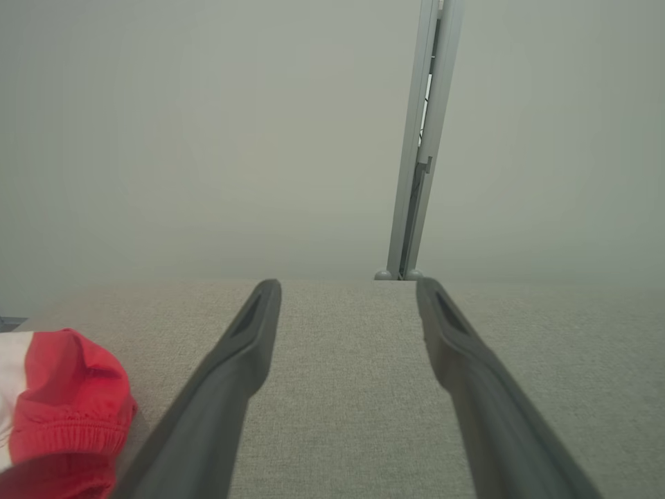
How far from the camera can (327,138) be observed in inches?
26.64

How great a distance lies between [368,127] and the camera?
0.67m

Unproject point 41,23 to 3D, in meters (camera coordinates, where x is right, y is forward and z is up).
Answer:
(-0.503, 0.604, 0.390)

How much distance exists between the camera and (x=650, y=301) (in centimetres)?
46.9

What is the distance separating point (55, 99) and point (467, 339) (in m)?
0.85

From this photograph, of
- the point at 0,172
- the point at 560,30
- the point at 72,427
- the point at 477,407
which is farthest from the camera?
the point at 0,172

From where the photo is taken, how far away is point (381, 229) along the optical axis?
29.63 inches

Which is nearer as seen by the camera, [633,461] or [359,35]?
[633,461]

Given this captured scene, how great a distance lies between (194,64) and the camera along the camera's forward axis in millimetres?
629

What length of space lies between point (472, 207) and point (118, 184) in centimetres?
74.8

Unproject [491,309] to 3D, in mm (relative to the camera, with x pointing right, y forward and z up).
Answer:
(204, 420, -77)

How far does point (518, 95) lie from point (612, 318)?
45.3 cm

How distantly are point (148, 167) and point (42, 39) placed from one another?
265 millimetres

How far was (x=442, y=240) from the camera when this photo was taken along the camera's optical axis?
2.539 feet

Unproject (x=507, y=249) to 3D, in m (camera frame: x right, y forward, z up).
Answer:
(0.411, 0.773, 0.001)

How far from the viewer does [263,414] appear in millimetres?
264

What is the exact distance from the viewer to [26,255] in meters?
0.79

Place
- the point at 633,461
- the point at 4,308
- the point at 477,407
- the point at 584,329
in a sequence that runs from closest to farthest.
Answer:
the point at 477,407 < the point at 633,461 < the point at 584,329 < the point at 4,308

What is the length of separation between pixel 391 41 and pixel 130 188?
0.59 meters

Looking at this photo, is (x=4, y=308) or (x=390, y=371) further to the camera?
(x=4, y=308)

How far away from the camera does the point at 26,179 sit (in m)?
0.72

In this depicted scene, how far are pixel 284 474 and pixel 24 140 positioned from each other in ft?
2.69
